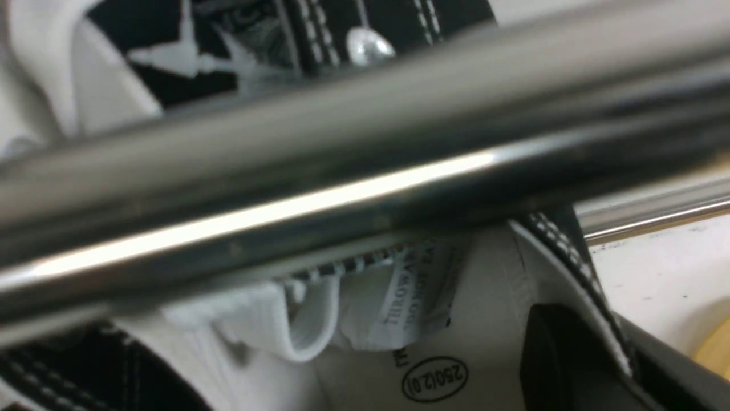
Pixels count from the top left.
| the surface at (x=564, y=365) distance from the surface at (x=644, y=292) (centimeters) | 17.2 |
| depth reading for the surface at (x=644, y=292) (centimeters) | 23.0 |
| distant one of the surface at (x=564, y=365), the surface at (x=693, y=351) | surface at (x=693, y=351) |
